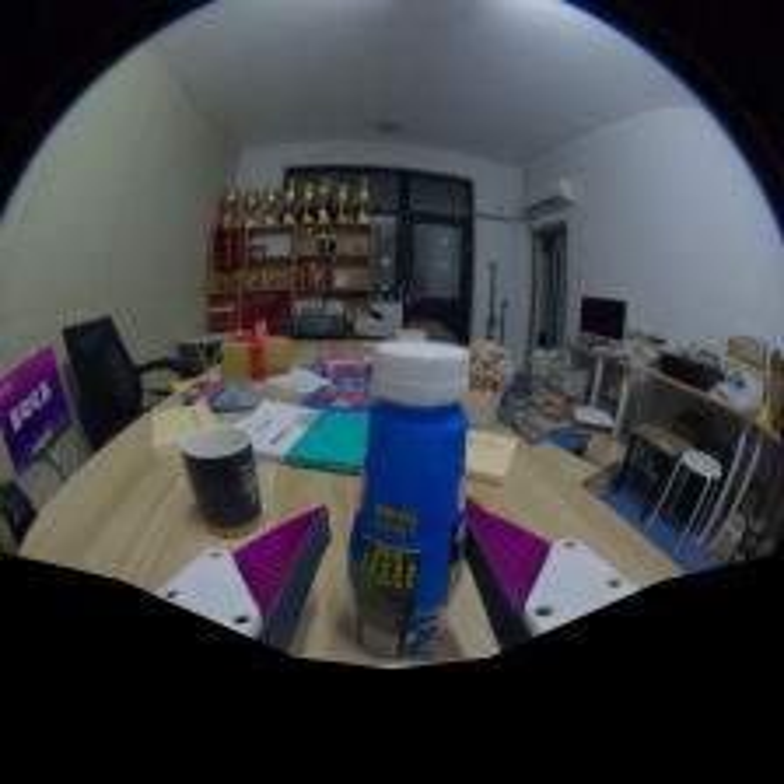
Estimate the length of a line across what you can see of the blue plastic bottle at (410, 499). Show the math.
Physical size ≈ 4.0 cm
Edge pixels: (366, 494), (460, 505)
Size in the image = sqrt((460 - 366)^2 + (505 - 494)^2) = 95 px
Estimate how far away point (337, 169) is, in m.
2.89
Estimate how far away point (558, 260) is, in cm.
316.4
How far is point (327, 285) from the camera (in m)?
3.02
